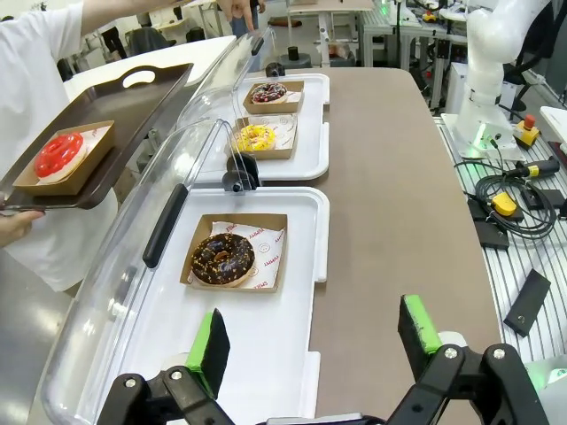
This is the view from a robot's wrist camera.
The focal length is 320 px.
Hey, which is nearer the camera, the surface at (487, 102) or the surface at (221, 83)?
the surface at (221, 83)
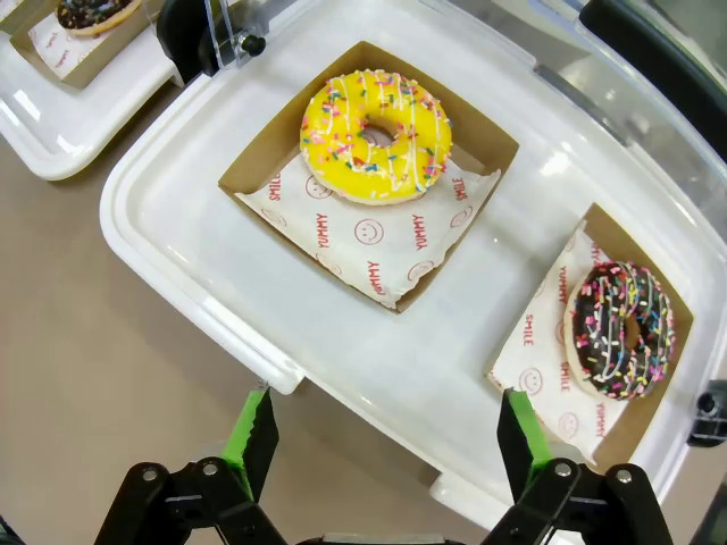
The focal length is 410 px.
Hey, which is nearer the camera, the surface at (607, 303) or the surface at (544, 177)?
the surface at (607, 303)
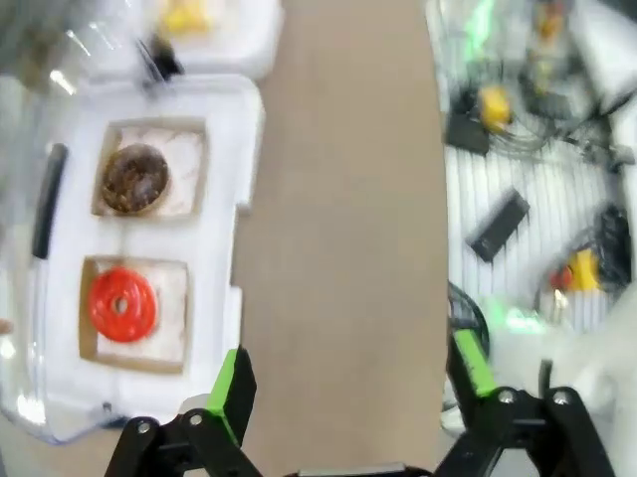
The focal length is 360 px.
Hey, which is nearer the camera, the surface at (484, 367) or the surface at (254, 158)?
the surface at (484, 367)
